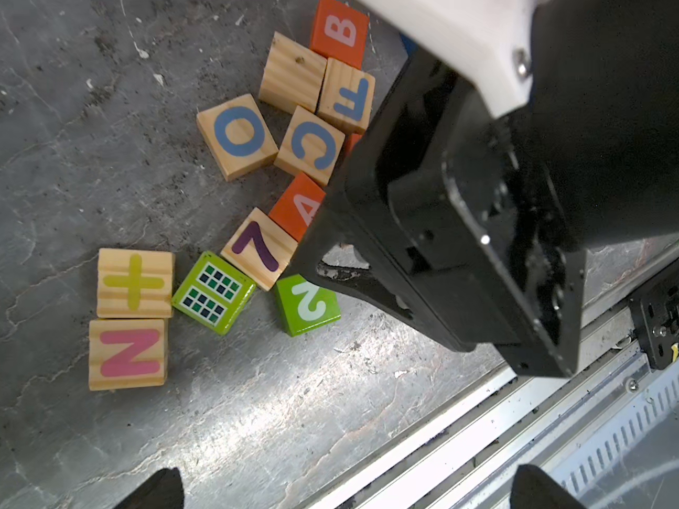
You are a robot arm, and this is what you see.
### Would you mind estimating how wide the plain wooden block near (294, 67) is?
3.0 centimeters, roughly.

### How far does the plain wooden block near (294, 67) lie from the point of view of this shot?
The plain wooden block near (294, 67) sits about 18.5 centimeters away.

